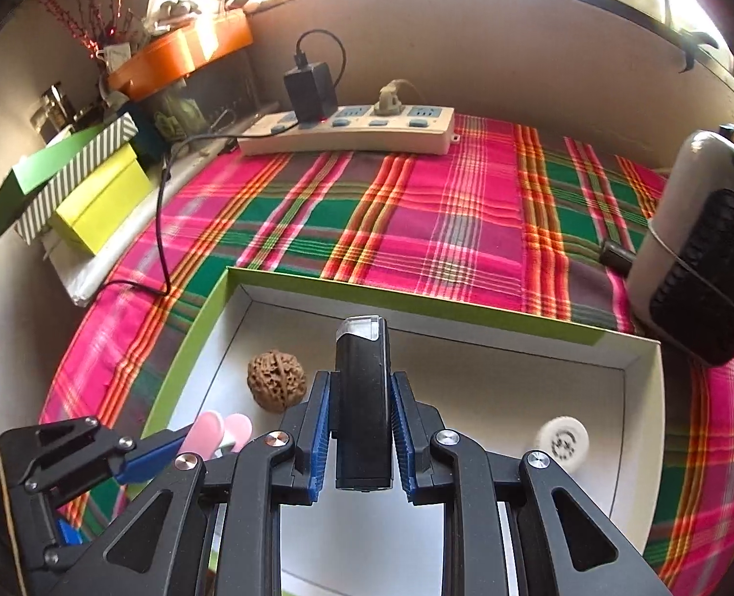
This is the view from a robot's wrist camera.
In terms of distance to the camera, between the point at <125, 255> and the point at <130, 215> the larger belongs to the point at <130, 215>.
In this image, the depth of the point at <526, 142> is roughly 26.4 centimetres.
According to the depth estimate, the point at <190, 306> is 19.9 centimetres from the camera.
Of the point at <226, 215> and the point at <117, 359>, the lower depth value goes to the point at <117, 359>.
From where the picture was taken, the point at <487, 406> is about 12.9 centimetres away.
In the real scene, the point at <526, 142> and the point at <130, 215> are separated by 52.5 centimetres, point to point.
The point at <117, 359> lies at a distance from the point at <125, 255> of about 14.9 centimetres.
